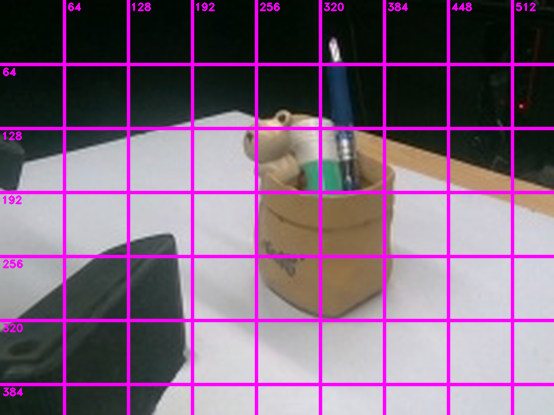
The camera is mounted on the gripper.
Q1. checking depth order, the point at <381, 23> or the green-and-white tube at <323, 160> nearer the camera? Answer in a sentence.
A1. Pretty sure it's the green-and-white tube at <323, 160>.

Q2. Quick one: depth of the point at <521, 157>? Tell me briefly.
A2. 201.5 centimeters.

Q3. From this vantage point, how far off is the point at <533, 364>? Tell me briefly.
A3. Around 25.3 centimeters.

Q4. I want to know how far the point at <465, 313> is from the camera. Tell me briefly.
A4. Roughly 29.5 centimeters from the viewpoint.

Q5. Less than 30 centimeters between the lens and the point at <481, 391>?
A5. Yes

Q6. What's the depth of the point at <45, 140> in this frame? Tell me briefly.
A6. 114.2 centimeters from the camera.

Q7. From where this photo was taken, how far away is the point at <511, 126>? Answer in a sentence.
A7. It's roughly 193.7 centimeters from the lens.

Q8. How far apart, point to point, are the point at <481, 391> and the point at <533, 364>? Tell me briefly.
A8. Approximately 3.6 centimeters.

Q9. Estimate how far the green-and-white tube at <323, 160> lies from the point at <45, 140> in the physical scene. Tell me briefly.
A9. approx 97.6 centimeters

